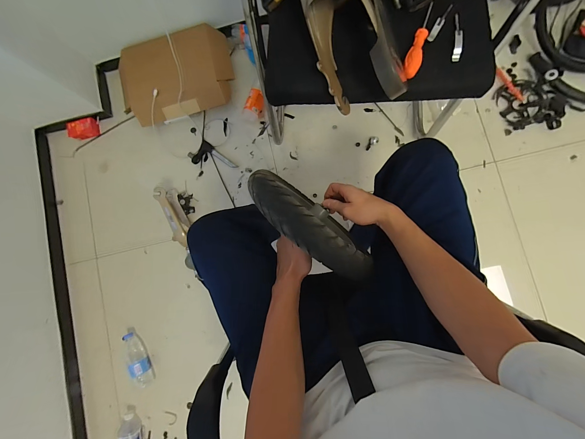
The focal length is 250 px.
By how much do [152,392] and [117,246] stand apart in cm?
58.9

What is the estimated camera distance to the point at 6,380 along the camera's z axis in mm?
812

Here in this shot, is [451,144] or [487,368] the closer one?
[487,368]

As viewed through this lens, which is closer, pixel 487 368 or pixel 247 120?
pixel 487 368

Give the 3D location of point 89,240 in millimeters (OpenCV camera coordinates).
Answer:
(-849, 86, 1060)

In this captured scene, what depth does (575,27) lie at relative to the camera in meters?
0.923

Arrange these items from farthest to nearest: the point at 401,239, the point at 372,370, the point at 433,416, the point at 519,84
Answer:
the point at 519,84 > the point at 401,239 > the point at 372,370 > the point at 433,416

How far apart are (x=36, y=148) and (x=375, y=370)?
1434mm

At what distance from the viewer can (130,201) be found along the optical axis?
102.2 centimetres

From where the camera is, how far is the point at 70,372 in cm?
99.1

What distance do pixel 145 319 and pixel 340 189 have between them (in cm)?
96.5

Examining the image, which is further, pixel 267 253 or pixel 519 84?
pixel 519 84

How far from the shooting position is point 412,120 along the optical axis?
37.65 inches

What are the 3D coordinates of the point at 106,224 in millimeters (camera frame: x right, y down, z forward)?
(-774, 22, 1053)

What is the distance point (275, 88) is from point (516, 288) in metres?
1.032

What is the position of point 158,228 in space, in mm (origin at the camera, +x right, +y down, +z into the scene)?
(-541, 37, 1027)

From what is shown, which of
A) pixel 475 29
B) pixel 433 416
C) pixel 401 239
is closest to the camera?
pixel 433 416

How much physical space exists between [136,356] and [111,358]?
0.130 metres

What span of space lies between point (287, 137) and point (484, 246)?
0.847 meters

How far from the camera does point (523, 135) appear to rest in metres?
0.940

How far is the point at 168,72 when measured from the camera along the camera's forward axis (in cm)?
94.1

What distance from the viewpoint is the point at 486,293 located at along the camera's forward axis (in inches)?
12.55

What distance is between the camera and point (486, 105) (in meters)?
0.953
